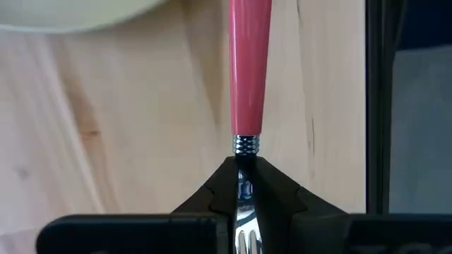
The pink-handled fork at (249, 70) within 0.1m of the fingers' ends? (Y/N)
Y
